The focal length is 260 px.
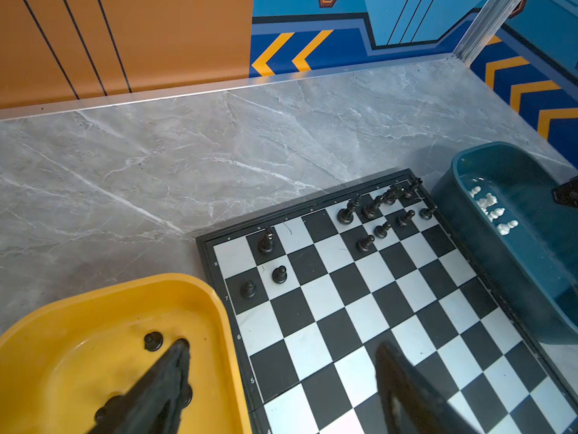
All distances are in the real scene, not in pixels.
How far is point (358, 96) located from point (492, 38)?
436 mm

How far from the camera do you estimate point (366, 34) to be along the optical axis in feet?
1.709

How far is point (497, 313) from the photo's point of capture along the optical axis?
30.9 centimetres

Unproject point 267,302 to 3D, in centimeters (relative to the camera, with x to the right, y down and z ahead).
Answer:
(-2.2, 8.0, 26.2)

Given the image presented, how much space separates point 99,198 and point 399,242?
0.365 meters

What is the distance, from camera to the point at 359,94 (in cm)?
48.9

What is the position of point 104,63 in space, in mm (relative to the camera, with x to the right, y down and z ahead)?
(-267, -207, 361)

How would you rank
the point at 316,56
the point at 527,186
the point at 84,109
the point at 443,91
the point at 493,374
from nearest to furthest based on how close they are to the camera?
the point at 493,374 < the point at 84,109 < the point at 527,186 < the point at 316,56 < the point at 443,91

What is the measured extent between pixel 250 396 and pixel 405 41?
2.280ft

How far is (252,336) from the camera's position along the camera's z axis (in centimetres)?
24.6

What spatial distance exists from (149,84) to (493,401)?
1.922 ft

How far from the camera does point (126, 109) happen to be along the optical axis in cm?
36.5

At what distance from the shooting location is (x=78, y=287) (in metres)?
0.253

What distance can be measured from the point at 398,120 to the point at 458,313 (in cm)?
31.9

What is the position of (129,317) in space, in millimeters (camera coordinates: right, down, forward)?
(-148, 86, 238)

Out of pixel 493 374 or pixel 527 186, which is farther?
pixel 527 186

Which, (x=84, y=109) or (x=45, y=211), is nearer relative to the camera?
(x=45, y=211)

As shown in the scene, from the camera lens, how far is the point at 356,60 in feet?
1.849

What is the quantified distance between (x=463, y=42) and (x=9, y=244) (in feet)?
3.106

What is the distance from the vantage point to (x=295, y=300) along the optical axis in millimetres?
269

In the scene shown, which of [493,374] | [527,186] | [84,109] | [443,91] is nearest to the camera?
[493,374]

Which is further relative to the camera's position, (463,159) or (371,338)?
(463,159)

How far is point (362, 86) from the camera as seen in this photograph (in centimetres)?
50.3
